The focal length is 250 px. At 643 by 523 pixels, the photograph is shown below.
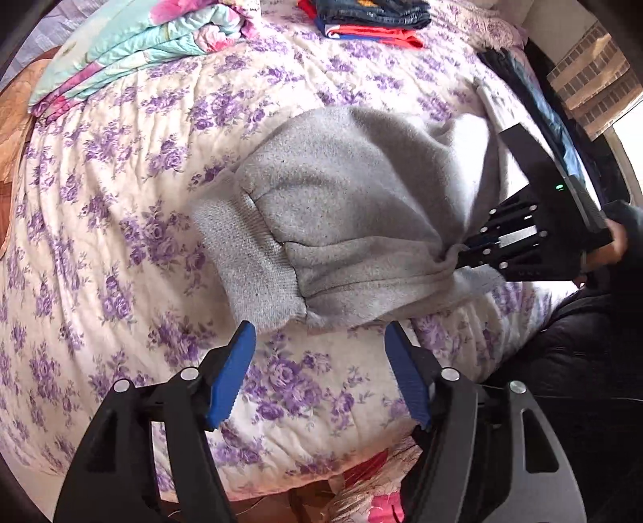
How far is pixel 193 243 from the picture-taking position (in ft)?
0.629

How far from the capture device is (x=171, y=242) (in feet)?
0.614

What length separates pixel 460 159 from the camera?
204mm

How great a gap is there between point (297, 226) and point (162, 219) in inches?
5.22

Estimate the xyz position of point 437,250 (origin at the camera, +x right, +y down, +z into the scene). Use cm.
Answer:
(11.3, -1.4, 21.9)

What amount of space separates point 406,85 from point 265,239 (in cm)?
33.8

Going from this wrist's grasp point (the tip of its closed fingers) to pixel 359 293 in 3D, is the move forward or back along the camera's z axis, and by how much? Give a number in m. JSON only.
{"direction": "forward", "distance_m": 0.030}

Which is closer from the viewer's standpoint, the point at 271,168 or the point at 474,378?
the point at 271,168

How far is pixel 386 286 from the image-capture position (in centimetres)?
16.9

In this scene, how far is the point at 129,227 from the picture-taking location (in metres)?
0.180

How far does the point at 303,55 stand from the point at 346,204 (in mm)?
284

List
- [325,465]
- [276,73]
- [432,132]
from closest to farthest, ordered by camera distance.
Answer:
[325,465], [432,132], [276,73]

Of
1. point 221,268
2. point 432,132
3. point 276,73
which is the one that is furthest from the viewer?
point 276,73

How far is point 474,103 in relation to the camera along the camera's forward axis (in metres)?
0.317

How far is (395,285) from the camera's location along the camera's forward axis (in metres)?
0.173

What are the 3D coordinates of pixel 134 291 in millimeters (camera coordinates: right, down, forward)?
(-163, 23, 171)

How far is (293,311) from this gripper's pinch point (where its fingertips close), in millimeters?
34

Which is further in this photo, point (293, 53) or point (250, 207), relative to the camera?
point (293, 53)

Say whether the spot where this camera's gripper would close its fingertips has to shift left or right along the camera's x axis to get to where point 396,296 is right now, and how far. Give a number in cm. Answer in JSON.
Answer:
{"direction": "right", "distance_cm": 5.4}

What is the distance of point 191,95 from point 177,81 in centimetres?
5.2

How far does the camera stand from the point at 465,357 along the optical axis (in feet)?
0.708

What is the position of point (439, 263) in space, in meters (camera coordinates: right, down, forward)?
(0.110, -0.001, 0.208)

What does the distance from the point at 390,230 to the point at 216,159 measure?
174 mm

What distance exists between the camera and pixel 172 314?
6.83 inches

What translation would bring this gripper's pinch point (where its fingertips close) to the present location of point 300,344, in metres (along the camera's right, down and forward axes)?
(-0.015, 0.028, 0.055)

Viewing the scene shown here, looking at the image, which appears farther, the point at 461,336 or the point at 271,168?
the point at 461,336

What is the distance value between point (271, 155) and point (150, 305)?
157mm
